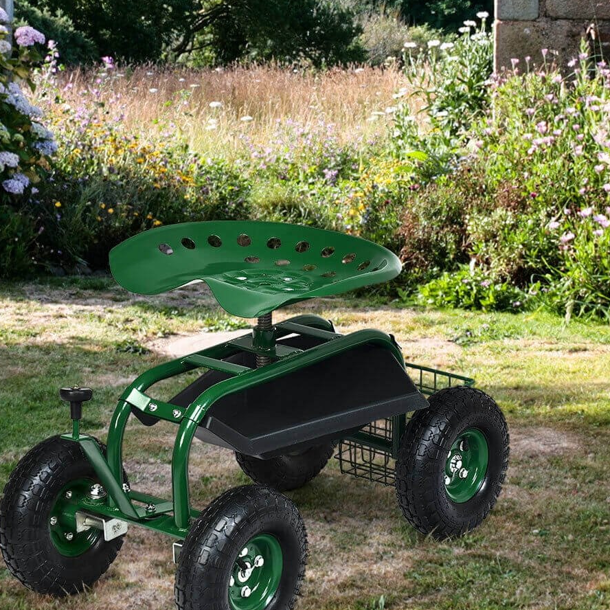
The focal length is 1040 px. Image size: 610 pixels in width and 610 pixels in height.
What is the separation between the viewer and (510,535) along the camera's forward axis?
336cm

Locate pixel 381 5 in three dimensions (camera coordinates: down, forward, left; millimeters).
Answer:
(-7074, 24835, -1802)

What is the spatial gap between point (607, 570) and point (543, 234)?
10.7 feet

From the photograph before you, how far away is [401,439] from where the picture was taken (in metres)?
3.19

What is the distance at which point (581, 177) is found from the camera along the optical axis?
604 cm

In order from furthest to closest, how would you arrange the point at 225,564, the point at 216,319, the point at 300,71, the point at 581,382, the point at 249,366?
the point at 300,71
the point at 216,319
the point at 581,382
the point at 249,366
the point at 225,564

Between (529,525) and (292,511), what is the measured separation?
110cm

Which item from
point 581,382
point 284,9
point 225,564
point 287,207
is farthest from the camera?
point 284,9

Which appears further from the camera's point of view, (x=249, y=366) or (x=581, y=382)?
(x=581, y=382)

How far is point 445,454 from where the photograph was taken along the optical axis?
3.13 metres

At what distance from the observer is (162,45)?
20238 millimetres

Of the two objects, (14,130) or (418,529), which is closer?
(418,529)

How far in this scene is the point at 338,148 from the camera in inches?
330

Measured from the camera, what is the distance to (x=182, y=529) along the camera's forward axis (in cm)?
263

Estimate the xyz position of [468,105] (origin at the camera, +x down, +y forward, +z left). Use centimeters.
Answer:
(-139, 734, -113)

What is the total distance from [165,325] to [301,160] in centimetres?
289

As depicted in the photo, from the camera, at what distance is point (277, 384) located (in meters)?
2.86

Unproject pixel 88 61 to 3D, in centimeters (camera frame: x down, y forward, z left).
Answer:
(-391, 1669, 348)

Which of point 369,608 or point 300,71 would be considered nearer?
point 369,608

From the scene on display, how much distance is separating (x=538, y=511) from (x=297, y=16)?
17.7 metres

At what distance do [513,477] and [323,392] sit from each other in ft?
4.05

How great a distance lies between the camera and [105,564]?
2.97 meters

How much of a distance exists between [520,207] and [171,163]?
2761 mm
